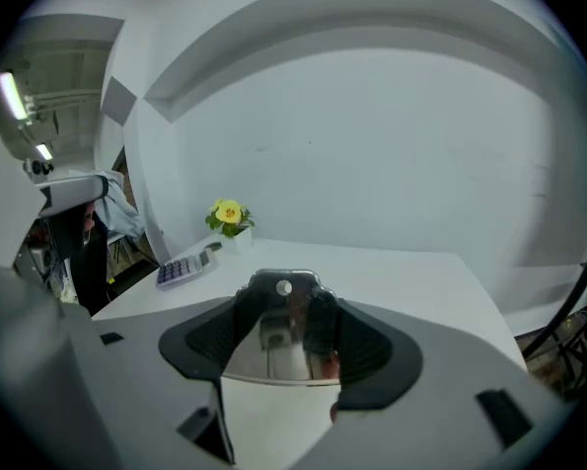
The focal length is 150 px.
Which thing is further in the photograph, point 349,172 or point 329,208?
point 329,208

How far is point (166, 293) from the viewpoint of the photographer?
261 mm

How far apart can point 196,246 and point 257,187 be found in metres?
0.304

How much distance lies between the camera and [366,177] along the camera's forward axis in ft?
1.265

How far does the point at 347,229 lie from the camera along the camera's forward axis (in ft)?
1.574

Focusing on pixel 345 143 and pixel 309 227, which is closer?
pixel 345 143

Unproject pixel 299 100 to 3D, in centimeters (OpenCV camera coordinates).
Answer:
(1.9, -39.7, 34.4)

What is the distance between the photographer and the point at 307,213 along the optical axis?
1.668 feet

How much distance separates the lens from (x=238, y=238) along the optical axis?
0.364 meters

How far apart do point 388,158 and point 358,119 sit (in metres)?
0.133

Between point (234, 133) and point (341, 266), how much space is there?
0.571m

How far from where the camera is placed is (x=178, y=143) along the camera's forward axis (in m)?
0.575

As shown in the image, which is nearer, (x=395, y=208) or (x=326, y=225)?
(x=395, y=208)

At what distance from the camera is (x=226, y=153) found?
51.0 centimetres

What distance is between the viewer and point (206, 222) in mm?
335

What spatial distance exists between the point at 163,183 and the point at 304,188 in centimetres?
72.3

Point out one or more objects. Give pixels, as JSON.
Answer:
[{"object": "shiny metal clip", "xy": [285, 324]}]

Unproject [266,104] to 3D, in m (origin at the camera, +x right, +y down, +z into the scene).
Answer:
(-0.086, -0.421, 0.377)
